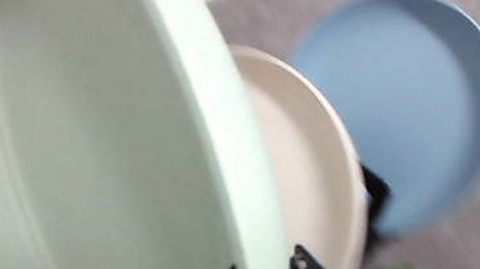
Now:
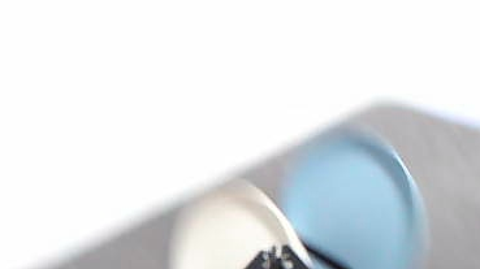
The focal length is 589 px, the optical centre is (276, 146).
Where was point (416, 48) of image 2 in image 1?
out of view
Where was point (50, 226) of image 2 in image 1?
out of view
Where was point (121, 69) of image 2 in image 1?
out of view
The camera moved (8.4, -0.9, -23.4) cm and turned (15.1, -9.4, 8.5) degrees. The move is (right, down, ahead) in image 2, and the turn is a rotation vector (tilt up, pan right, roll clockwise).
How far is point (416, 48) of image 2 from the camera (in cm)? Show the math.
Same point in image 1: out of view, so can't triangulate
Estimated depth ~ 124.0 cm
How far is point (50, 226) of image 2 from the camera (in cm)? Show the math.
Same point in image 1: out of view, so can't triangulate
Estimated depth ~ 81.7 cm
